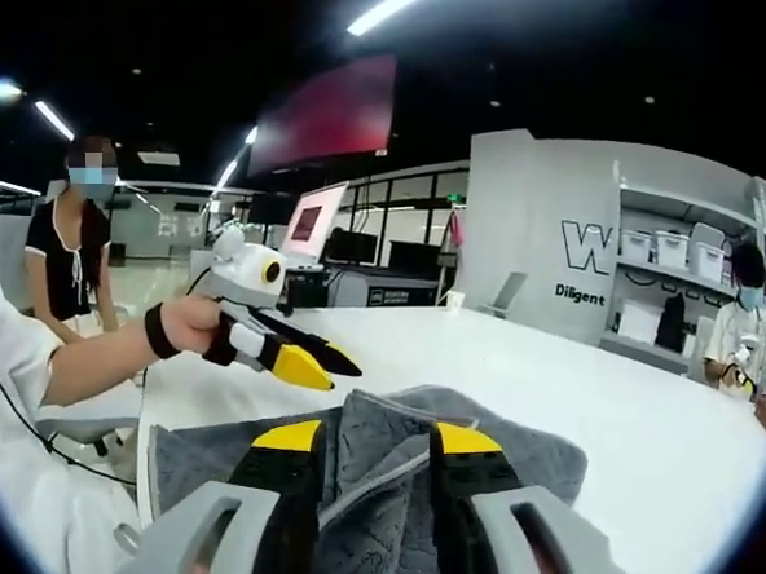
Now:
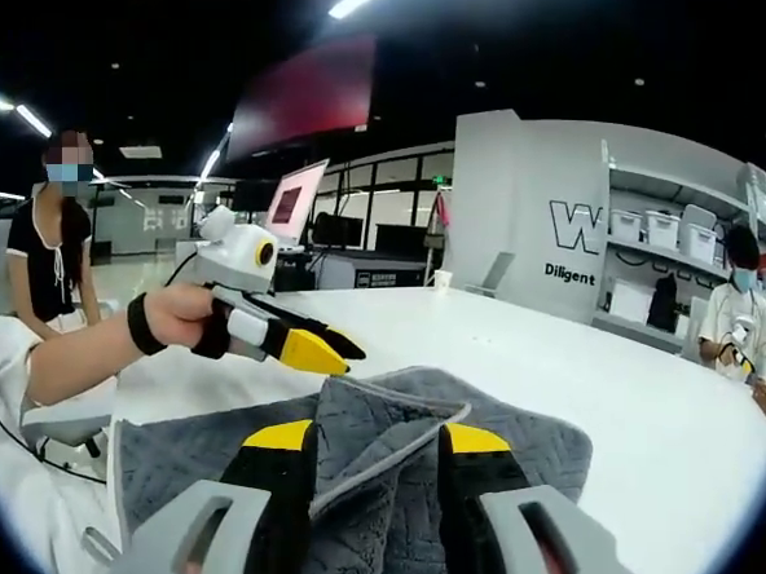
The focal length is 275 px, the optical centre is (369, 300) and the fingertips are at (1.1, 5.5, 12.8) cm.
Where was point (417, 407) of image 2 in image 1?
[430, 422]
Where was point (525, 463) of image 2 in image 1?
[522, 471]
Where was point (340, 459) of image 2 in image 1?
[362, 465]
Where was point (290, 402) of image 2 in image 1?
[314, 414]
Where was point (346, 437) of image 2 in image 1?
[366, 446]
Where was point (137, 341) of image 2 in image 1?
[154, 347]
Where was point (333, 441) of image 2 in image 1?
[355, 449]
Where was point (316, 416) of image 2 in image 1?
[340, 428]
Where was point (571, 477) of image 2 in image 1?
[565, 487]
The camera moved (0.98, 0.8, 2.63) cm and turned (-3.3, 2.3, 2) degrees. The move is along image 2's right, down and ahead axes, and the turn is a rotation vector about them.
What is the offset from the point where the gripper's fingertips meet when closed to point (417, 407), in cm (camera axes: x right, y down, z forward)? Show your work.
Same point in image 1: (430, 422)
Lens distortion: small
With the camera's turn undone = (430, 422) rotated by (3.3, -2.3, -2) degrees = (421, 401)
Shift in y = 401 - 407 = -6 px, too small to triangulate
Depth ~ 20.0 cm
Right of the camera ~ 3.7 cm
Down from the camera ~ 8.3 cm
Offset = (right, down, depth) - fingertips = (3.7, 8.3, 20.0) - (1.1, 5.5, 12.8) = (2.6, 2.8, 7.2) cm
Would the fingertips close on that exact spot? no
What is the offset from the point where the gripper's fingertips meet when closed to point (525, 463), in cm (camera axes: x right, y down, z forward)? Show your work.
Same point in image 1: (522, 471)
Lens distortion: too large to triangulate
Depth ~ 16.0 cm
Right of the camera ~ 12.1 cm
Down from the camera ~ 12.7 cm
Offset = (right, down, depth) - fingertips = (12.1, 12.7, 16.0) - (1.1, 5.5, 12.8) = (11.0, 7.2, 3.2) cm
Would the fingertips close on that exact spot? no
